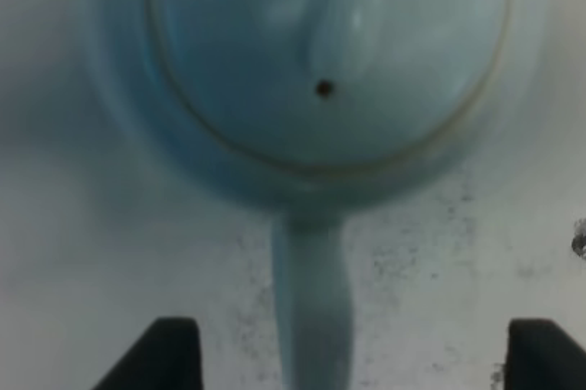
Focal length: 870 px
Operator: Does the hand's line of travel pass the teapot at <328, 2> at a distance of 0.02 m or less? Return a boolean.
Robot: False
